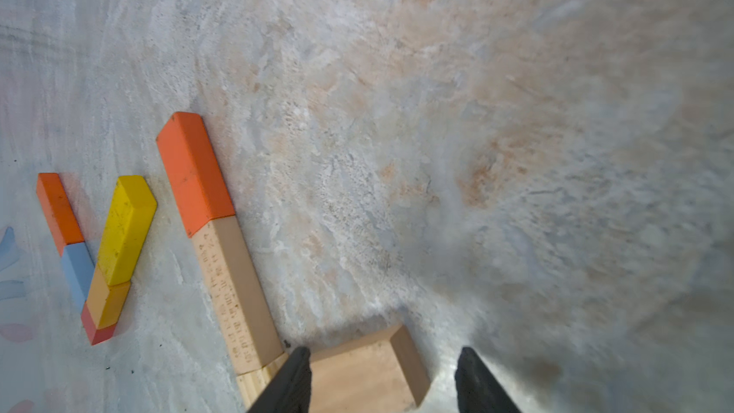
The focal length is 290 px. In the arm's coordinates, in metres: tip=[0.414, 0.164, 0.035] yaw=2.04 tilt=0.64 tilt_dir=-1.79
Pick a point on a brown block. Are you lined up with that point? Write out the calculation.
Brown block: at (362, 378)
Where the gripper would land, going straight down: (409, 340)
Gap right in the picture ≈ -0.018 m
Gap up in the picture ≈ -0.017 m
Picture right, in the arm's axes = (cos(yaw), sin(yaw)) = (cos(2.04), sin(2.04)) = (-0.452, 0.892)
Picture up, in the arm's axes = (-sin(yaw), cos(yaw)) = (-0.892, -0.452)
Move = gap right · picture right + gap up · picture up = -0.018 · (-0.452, 0.892) + (-0.017) · (-0.892, -0.452) = (0.023, -0.008) m
New position = tip + move = (0.414, 0.164) + (0.023, -0.008) = (0.437, 0.156) m
Distance to move = √(0.023² + (-0.008)²) = 0.024 m
Lined up (within 0.02 m)? 0.024 ≥ 0.02, so no
